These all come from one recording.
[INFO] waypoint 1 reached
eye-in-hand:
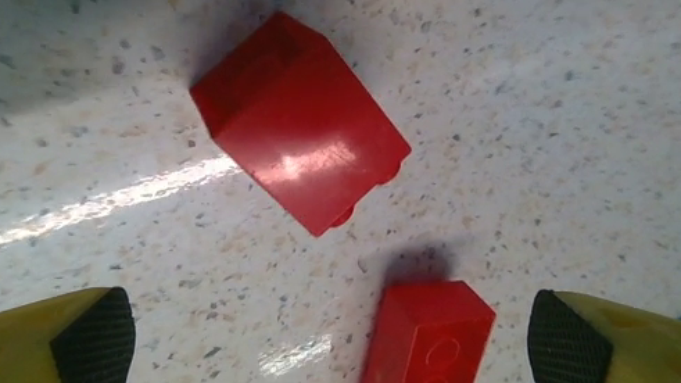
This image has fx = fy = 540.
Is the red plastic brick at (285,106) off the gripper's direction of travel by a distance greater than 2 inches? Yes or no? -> no
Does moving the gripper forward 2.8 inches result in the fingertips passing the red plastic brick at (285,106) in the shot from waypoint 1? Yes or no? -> yes
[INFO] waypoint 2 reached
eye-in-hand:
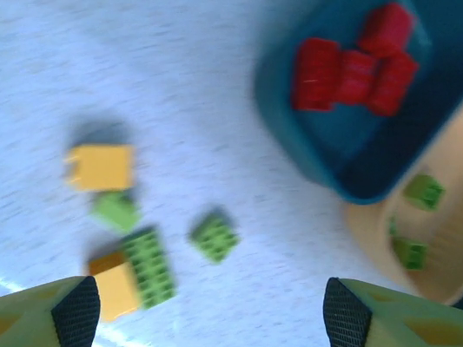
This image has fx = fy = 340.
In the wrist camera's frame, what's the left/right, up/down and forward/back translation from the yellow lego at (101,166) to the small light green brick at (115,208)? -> 0.3 inches right, 1.2 inches down and 0.3 inches forward
